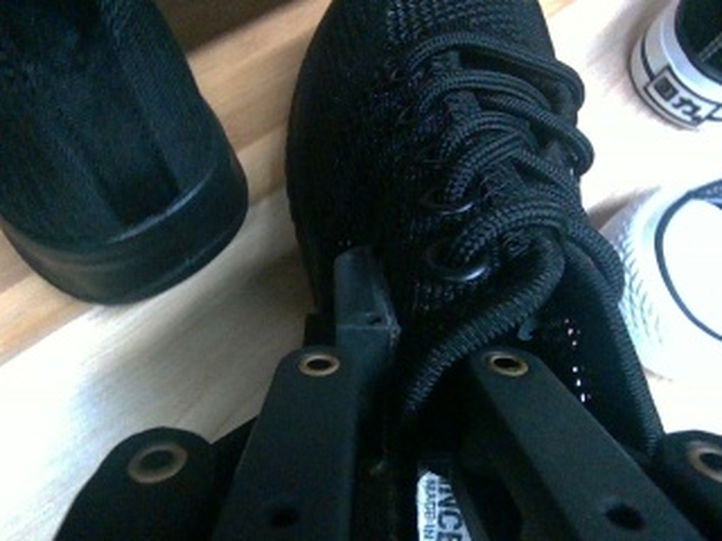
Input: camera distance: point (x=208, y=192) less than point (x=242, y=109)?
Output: Yep
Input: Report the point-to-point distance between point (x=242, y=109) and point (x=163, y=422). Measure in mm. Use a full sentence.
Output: The real-world distance between point (x=242, y=109) and point (x=163, y=422) is approximately 137mm.
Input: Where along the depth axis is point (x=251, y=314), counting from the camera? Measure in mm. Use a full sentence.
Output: From the viewpoint of this photo, point (x=251, y=314) is 195mm away.
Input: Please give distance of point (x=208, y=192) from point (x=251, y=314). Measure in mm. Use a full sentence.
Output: The estimated distance from point (x=251, y=314) to point (x=208, y=192) is 58mm.
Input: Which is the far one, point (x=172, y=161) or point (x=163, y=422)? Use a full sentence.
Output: Between point (x=172, y=161) and point (x=163, y=422), the greater distance from the camera belongs to point (x=163, y=422).
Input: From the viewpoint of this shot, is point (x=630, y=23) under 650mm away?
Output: Yep
